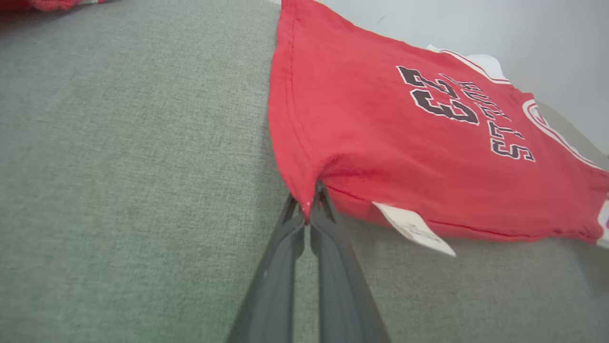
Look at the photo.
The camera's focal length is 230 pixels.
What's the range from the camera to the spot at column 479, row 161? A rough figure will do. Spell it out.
eight inches
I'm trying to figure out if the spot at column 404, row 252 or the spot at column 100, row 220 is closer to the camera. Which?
the spot at column 100, row 220
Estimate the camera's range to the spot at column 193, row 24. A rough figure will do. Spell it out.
eight inches
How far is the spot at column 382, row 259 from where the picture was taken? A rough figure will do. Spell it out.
five inches
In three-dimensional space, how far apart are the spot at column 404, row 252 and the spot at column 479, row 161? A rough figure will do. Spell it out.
five inches
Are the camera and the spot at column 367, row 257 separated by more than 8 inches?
no
